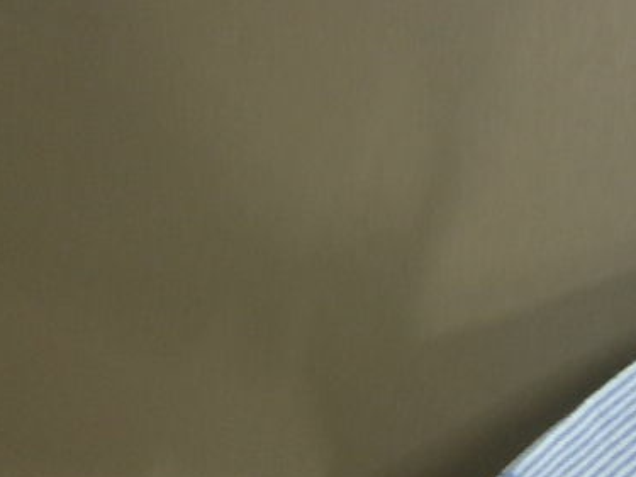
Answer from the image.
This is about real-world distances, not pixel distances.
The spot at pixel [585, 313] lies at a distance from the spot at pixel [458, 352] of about 0.035 m.
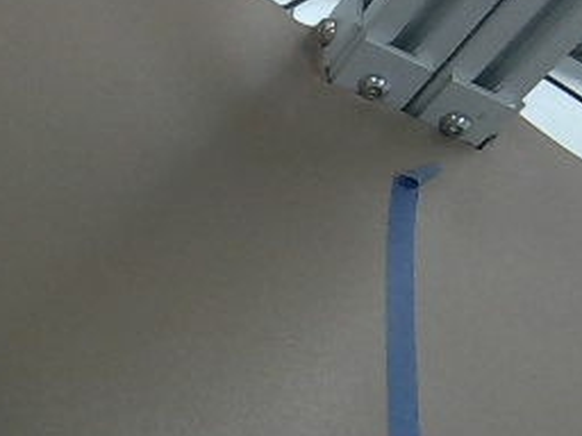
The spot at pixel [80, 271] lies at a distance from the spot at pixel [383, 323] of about 0.093 m.
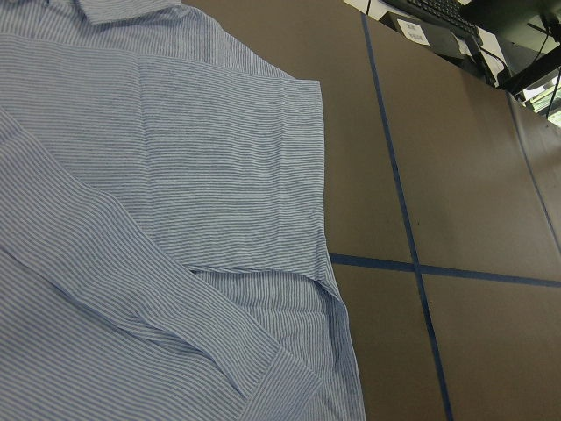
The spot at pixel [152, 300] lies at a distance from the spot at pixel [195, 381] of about 0.058 m.
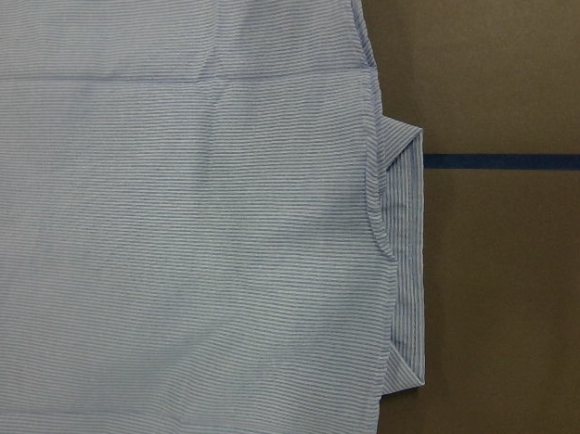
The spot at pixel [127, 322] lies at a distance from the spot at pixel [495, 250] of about 0.263 m.
